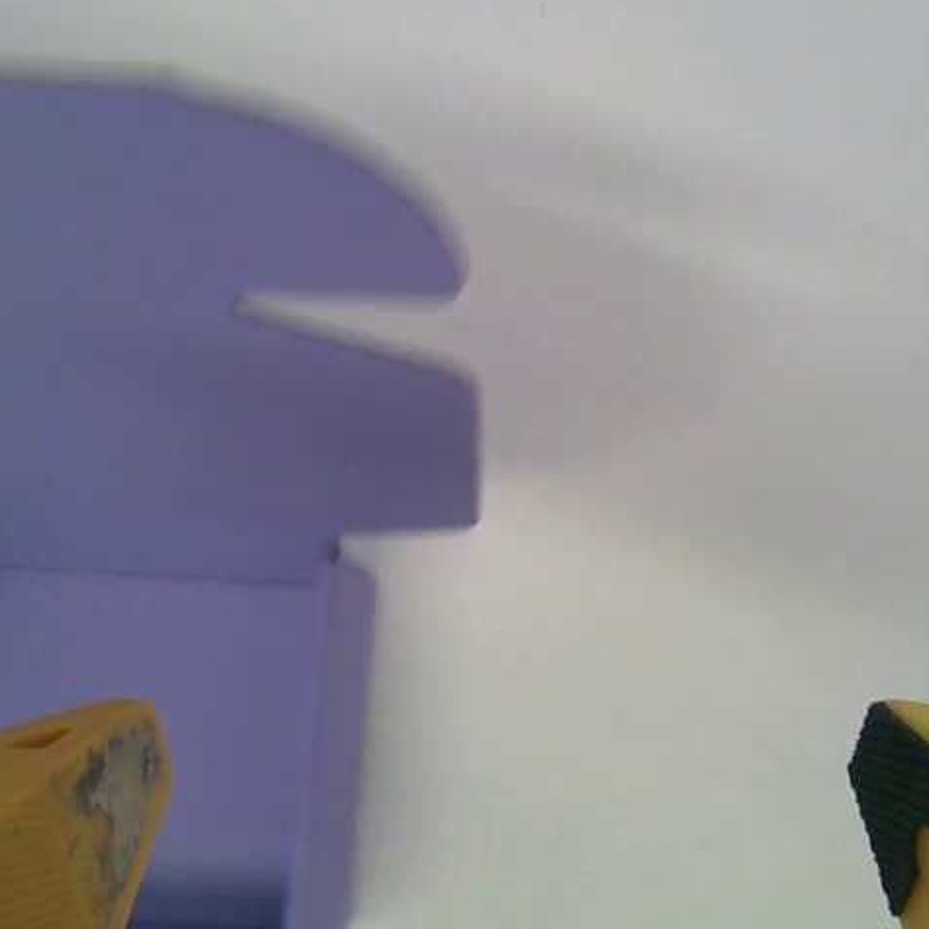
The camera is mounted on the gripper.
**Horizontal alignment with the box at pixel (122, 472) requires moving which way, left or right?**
left

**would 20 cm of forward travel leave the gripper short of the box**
no

